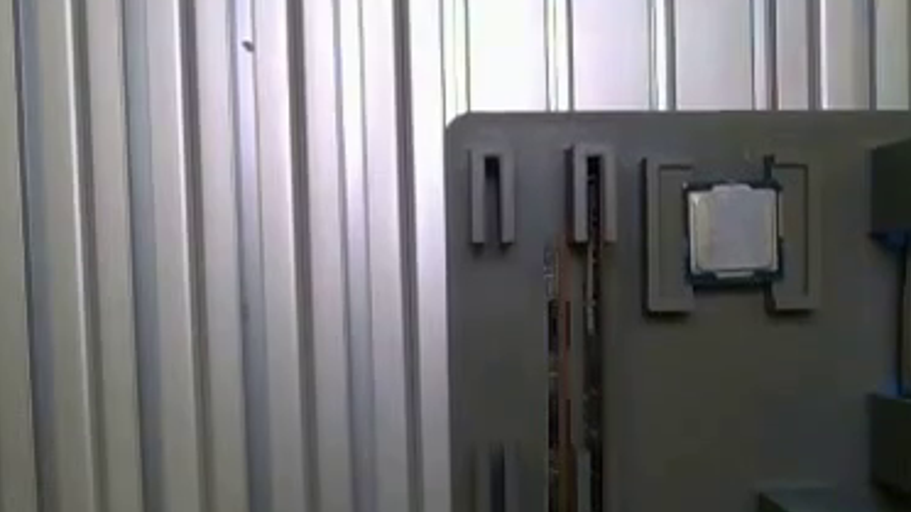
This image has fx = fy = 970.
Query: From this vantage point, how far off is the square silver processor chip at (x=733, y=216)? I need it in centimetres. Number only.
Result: 34.8
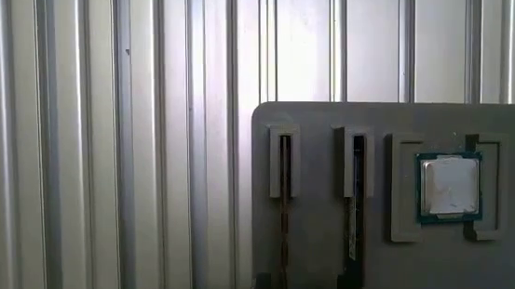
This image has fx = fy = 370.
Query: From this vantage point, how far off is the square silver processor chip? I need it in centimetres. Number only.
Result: 19.2
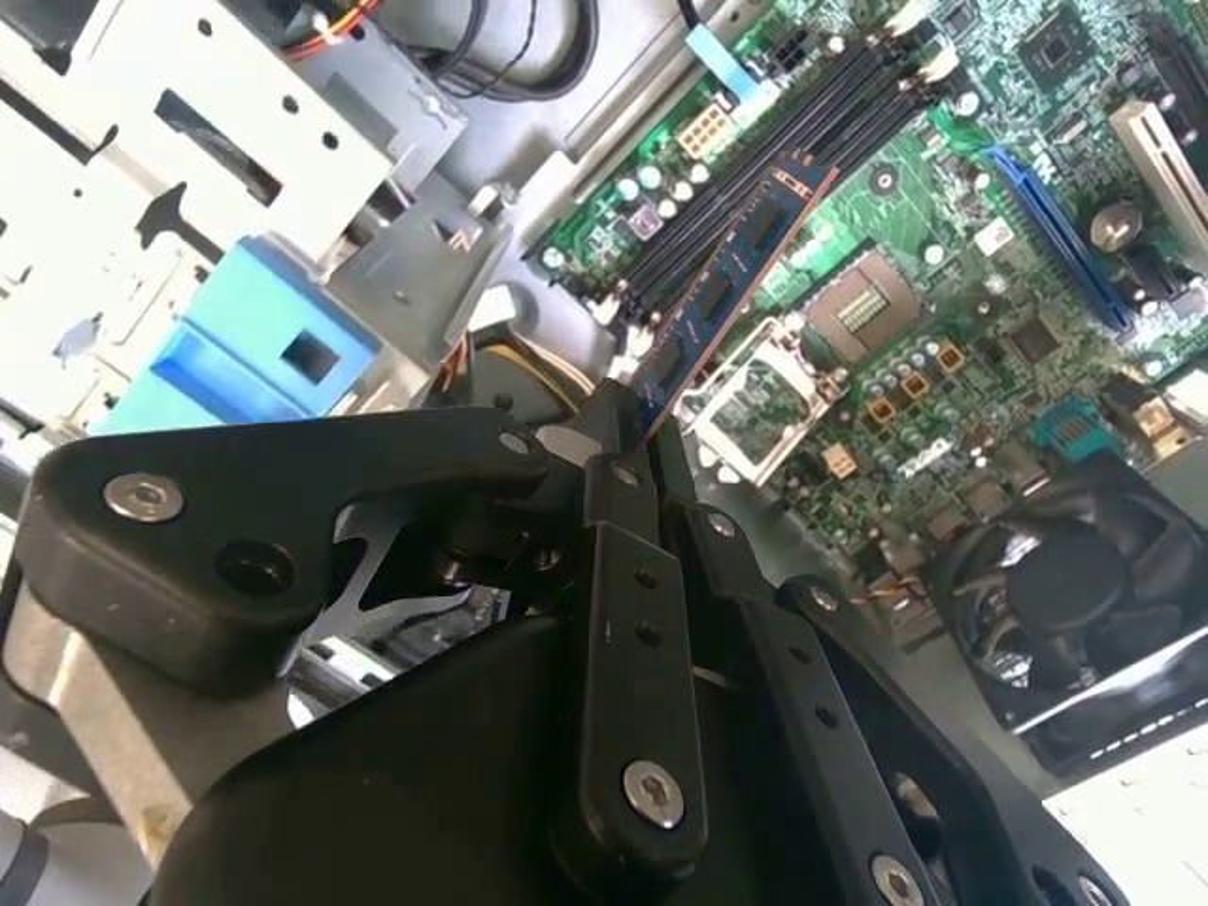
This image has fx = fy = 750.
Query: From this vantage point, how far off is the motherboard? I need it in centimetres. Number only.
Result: 32.9
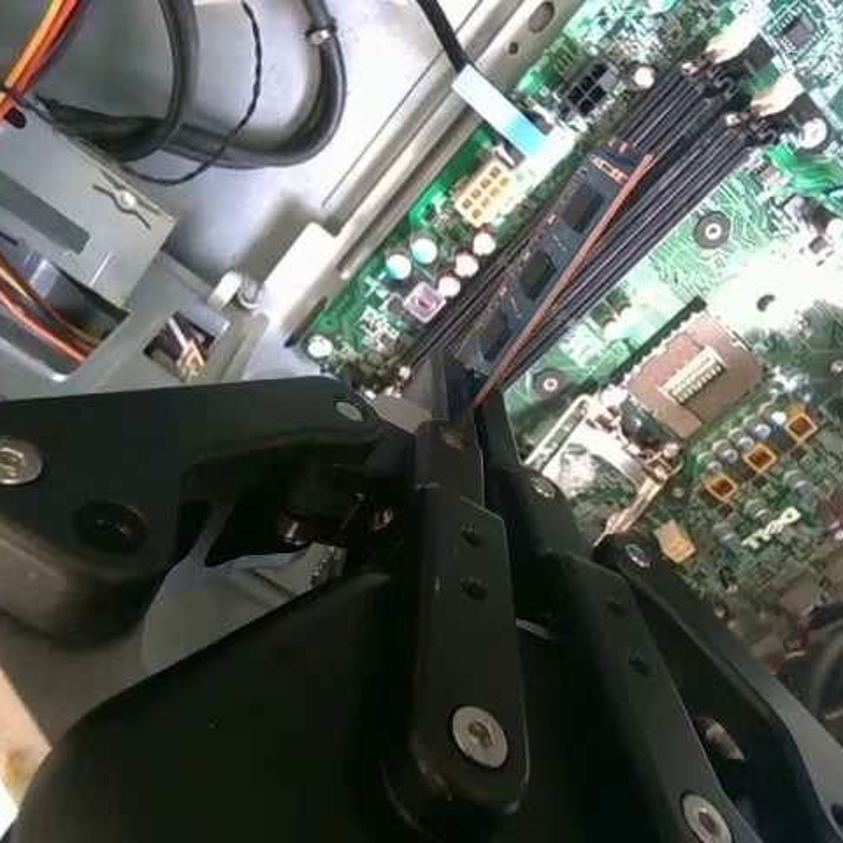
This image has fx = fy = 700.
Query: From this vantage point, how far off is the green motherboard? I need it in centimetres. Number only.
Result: 27.4
